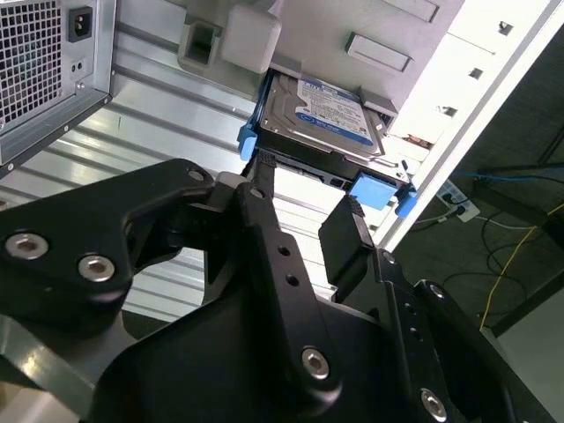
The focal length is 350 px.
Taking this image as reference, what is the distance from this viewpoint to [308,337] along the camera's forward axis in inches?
2.71

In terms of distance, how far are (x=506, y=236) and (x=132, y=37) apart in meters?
1.617

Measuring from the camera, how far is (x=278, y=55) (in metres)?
0.312

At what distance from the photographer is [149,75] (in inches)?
13.53

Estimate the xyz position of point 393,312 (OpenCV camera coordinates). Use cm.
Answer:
(3.0, 2.8, 9.4)

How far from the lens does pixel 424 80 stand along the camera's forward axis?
1.093ft

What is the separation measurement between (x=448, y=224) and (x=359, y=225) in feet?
4.826

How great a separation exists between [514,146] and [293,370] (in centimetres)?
144.6

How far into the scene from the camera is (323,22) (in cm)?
30.1

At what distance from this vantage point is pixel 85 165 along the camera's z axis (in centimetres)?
40.8

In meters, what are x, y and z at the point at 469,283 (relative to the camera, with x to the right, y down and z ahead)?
(0.898, 0.355, 1.649)

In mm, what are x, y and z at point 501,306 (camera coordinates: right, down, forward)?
(1113, 490, 1737)

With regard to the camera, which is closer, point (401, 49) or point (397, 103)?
point (401, 49)

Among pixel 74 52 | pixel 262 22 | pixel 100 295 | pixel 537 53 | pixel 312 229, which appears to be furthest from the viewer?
pixel 312 229

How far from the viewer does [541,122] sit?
46.01 inches

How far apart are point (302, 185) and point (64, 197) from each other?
1.123 feet

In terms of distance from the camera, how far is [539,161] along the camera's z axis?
1.222 metres

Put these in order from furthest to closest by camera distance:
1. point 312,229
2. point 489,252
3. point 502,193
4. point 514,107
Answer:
point 489,252 > point 502,193 > point 514,107 > point 312,229

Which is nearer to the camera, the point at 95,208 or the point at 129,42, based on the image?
the point at 95,208

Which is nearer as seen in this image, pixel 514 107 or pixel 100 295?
pixel 100 295

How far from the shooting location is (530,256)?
1.531m

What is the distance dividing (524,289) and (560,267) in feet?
0.591

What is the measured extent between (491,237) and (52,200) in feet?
5.587
